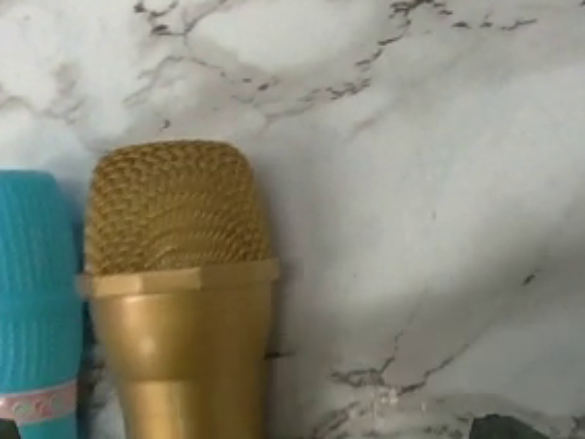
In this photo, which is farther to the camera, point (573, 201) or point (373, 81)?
point (373, 81)

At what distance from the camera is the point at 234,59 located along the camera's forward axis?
226mm

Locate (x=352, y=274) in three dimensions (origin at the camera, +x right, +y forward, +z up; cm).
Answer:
(1.5, 20.6, -1.4)

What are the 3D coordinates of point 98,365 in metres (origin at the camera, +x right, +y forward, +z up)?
(-0.060, 0.248, -0.045)

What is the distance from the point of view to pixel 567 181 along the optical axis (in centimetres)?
18.2

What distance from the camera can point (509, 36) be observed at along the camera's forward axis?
0.189 meters

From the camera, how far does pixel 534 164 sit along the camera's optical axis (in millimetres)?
185

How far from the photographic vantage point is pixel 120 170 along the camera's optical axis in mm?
191

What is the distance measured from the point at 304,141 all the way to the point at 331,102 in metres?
0.012

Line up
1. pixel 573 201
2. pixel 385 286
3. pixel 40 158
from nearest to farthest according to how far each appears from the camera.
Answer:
1. pixel 573 201
2. pixel 385 286
3. pixel 40 158

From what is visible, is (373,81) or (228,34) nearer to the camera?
(373,81)

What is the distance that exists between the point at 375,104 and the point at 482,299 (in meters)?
0.054

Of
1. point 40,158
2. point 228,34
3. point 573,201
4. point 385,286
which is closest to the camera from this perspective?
point 573,201

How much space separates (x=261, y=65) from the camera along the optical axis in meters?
0.222

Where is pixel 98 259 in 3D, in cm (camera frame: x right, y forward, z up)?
(-4.5, 18.9, -1.0)

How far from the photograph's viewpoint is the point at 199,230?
18.4cm

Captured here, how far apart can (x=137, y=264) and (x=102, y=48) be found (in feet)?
0.303

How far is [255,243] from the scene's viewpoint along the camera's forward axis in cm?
19.5

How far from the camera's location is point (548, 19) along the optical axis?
18.6 centimetres

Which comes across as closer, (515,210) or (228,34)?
(515,210)

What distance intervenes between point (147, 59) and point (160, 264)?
8.2 centimetres

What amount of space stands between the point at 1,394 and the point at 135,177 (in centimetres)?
7.7

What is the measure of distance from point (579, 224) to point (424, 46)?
56mm
